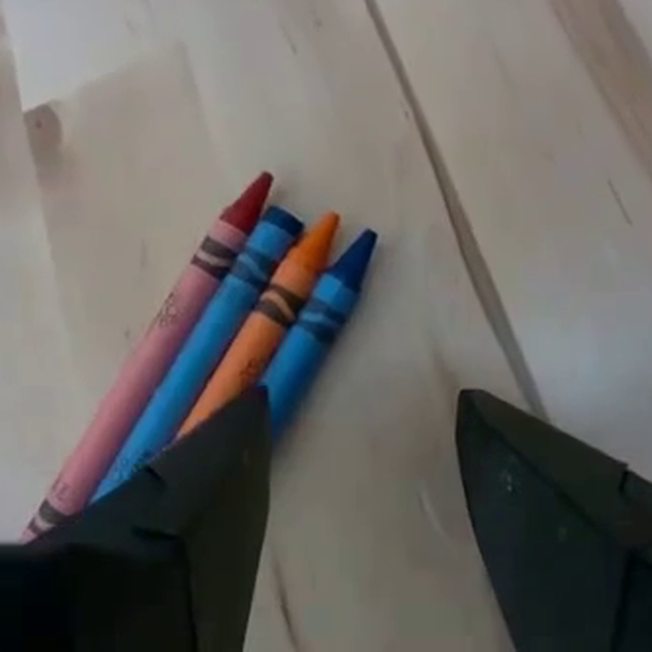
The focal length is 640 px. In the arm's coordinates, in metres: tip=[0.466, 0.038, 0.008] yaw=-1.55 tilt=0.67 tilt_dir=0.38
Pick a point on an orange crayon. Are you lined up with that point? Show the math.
Orange crayon: pixel (279, 306)
Where the gripper would land if it went straight down: (376, 420)
Error right in the picture ≈ -0.017 m
Error up in the picture ≈ 0.021 m
Picture right, in the arm's axes = (cos(yaw), sin(yaw)) = (cos(-1.55), sin(-1.55)) = (0.021, -1.000)
Picture up, in the arm's axes = (-sin(yaw), cos(yaw)) = (1.000, 0.021)
Move = error right × picture right + error up × picture up = -0.017 × (0.021, -1.000) + 0.021 × (1.000, 0.021) = (0.021, 0.017) m
Target = tip + move = (0.466, 0.038) + (0.021, 0.017) = (0.487, 0.055) m
Distance to move = √(0.021² + 0.017²) = 0.027 m
Lined up (within 0.02 m)? 0.027 ≥ 0.02, so no
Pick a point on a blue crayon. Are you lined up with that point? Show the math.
Blue crayon: pixel (279, 228)
Where the gripper would land if it went straight down: (376, 420)
Error right in the picture ≈ -0.016 m
Error up in the picture ≈ 0.037 m
Picture right, in the arm's axes = (cos(yaw), sin(yaw)) = (cos(-1.55), sin(-1.55)) = (0.021, -1.000)
Picture up, in the arm's axes = (-sin(yaw), cos(yaw)) = (1.000, 0.021)
Move = error right × picture right + error up × picture up = -0.016 × (0.021, -1.000) + 0.037 × (1.000, 0.021) = (0.037, 0.017) m
Target = tip + move = (0.466, 0.038) + (0.037, 0.017) = (0.503, 0.055) m
Distance to move = √(0.037² + 0.017²) = 0.041 m
Lined up (within 0.02 m)? 0.041 ≥ 0.02, so no
